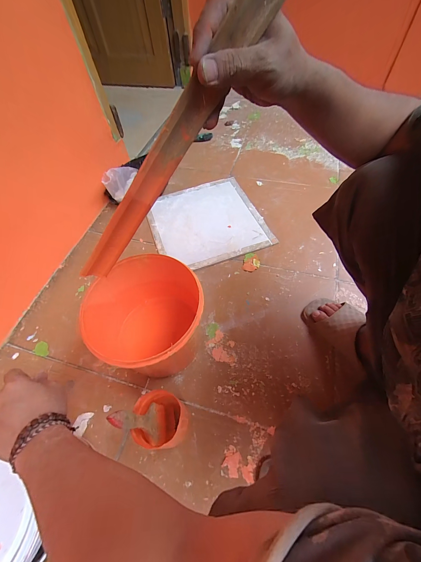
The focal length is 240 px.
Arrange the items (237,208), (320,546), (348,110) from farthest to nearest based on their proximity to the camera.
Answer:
(237,208), (348,110), (320,546)

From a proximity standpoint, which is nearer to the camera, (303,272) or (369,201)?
(369,201)

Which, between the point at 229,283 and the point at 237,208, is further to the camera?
the point at 237,208

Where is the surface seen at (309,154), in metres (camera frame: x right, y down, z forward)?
(0.431, -0.550, 1.056)

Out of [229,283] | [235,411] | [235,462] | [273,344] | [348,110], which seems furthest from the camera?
[229,283]

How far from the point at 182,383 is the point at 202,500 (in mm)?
202

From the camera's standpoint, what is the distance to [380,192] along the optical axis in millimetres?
312

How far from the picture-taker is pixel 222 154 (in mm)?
1074

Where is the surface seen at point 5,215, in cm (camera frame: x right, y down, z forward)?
(-79.3, -25.1, 93.9)

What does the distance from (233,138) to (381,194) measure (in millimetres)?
991

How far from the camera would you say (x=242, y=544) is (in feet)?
0.392

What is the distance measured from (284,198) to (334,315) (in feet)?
1.619

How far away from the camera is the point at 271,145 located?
1.086 meters

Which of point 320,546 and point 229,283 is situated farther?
point 229,283

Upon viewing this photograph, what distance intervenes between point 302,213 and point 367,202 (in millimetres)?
534

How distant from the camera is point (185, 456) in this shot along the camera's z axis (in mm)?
472

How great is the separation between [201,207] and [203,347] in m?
0.495

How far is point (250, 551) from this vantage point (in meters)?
0.112

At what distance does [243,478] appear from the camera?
44.9cm

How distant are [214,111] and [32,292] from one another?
119.4 cm

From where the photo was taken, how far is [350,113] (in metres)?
0.304

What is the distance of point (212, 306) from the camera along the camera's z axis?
64.5 cm

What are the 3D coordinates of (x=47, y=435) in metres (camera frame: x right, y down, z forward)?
(-0.164, 0.156, 0.245)
